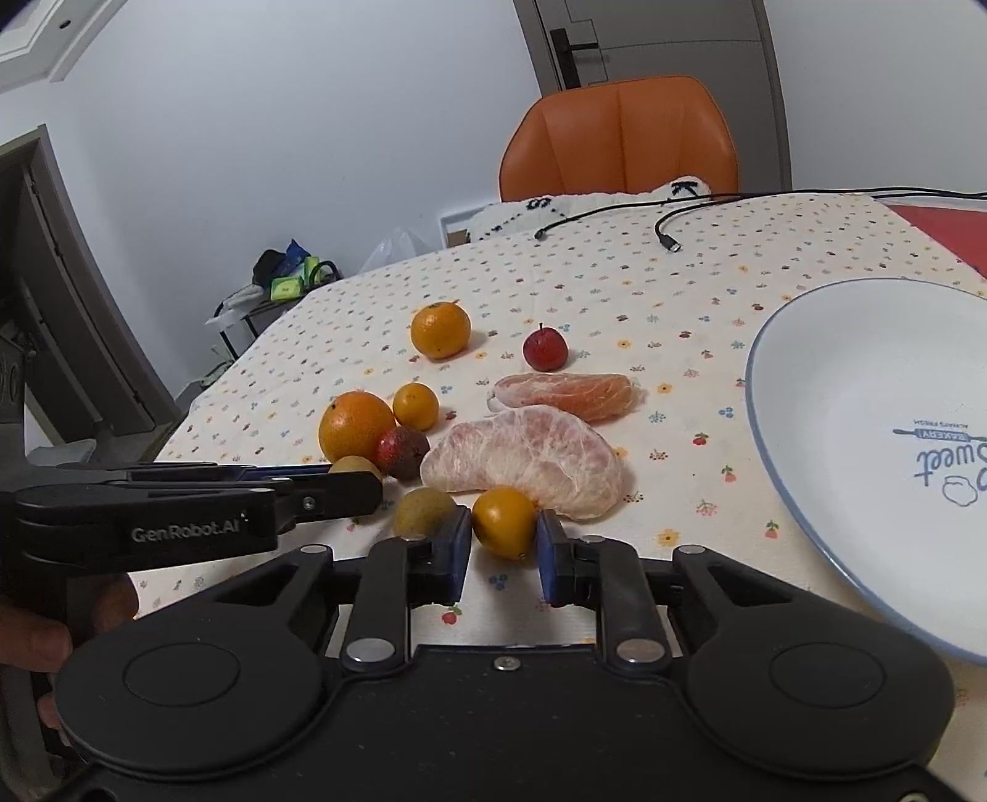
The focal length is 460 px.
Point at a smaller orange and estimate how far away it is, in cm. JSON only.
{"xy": [416, 405], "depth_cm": 23.6}
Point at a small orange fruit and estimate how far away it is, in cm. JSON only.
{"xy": [440, 329], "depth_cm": 28.9}
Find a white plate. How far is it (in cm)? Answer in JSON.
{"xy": [868, 374], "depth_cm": 16.9}
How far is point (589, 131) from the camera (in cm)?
78.7
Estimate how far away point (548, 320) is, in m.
0.306
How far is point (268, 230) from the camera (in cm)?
174.3
